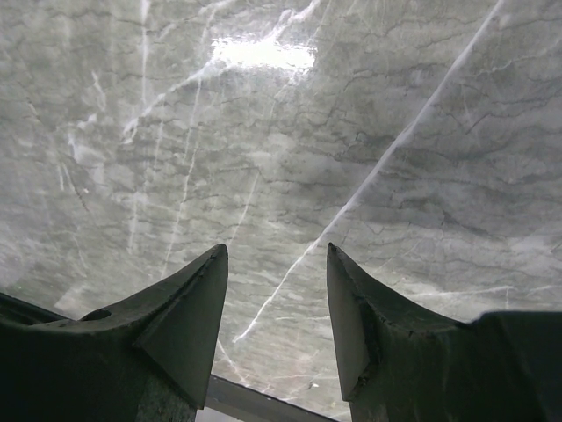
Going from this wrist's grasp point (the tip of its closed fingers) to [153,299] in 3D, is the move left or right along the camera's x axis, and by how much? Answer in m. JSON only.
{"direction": "left", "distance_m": 0.029}

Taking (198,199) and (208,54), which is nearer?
(208,54)

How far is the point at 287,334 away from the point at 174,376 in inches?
7.44

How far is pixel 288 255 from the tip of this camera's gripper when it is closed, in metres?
0.048

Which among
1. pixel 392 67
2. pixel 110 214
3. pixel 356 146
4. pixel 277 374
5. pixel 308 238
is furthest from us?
pixel 277 374

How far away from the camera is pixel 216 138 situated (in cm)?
15.7

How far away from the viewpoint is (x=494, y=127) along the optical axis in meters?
0.114

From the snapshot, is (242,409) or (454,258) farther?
(242,409)

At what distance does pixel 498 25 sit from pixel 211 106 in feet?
0.344

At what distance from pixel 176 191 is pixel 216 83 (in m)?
0.075

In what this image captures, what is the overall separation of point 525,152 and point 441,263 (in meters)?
0.065

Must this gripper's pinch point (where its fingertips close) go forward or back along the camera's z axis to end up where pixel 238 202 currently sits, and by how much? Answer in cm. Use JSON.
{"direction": "forward", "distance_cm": 3.1}

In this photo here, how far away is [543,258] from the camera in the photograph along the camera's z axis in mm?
141

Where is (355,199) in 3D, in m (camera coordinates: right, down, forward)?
(0.030, -0.004, 0.153)

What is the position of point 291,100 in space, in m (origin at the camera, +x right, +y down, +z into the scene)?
(0.001, -0.041, 0.132)

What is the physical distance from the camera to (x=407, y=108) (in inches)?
4.70

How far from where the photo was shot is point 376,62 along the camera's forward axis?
113mm

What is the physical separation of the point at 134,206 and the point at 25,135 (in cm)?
7.5

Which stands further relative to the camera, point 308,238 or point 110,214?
point 110,214

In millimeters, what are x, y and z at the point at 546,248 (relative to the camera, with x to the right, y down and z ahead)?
(104, 16, 137)

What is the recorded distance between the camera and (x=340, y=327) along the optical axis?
0.106 m

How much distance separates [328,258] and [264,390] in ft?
0.934

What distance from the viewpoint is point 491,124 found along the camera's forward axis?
11.3cm

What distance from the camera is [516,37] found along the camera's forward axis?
9.6cm

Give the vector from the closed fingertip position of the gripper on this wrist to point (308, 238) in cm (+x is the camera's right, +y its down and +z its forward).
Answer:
(1.6, -0.3, 3.2)

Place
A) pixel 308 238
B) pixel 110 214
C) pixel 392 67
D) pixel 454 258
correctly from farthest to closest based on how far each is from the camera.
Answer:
pixel 110 214, pixel 308 238, pixel 454 258, pixel 392 67

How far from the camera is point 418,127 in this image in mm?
122
